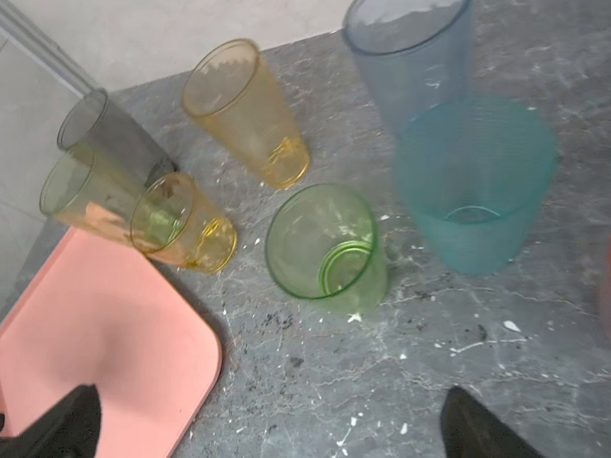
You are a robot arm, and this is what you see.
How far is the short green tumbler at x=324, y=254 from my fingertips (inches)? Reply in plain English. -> Right now, the short green tumbler at x=324, y=254 is 9.4 inches from the gripper tips.
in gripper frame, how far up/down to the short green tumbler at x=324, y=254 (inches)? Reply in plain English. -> For the arm to point straight at the short green tumbler at x=324, y=254, its up/down shift in gripper coordinates is 4.0 inches down.
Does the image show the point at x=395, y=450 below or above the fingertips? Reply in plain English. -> In the image, the point at x=395, y=450 is below the fingertips.
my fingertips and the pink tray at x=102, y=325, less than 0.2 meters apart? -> no
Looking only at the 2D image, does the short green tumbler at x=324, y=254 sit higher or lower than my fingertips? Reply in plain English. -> In the 2D image, the short green tumbler at x=324, y=254 appears higher than the fingertips.
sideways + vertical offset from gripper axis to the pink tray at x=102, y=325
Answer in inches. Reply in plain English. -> The alignment correction needed for the pink tray at x=102, y=325 in the tool frame is 8.2 inches left and 9.7 inches down.
